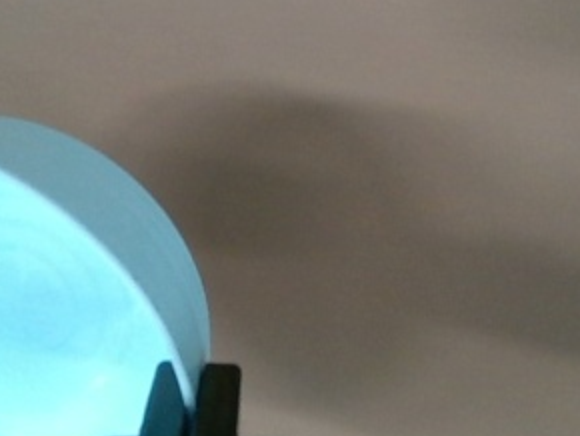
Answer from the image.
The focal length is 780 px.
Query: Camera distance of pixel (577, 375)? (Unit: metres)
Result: 0.249 metres.
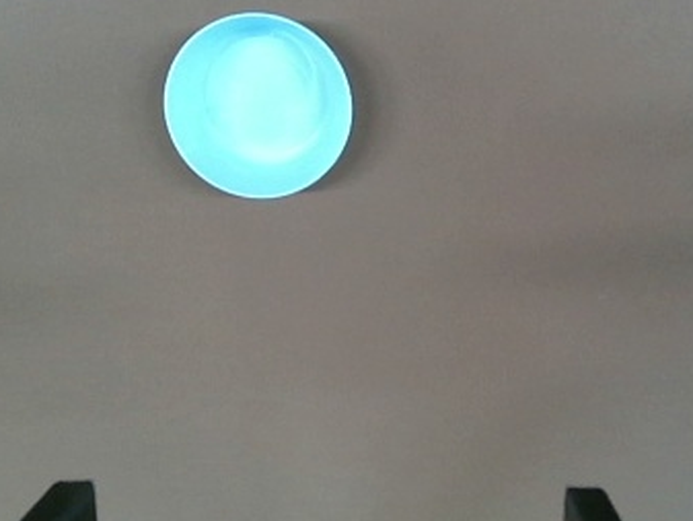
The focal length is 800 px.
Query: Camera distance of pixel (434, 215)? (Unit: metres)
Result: 0.576 metres.
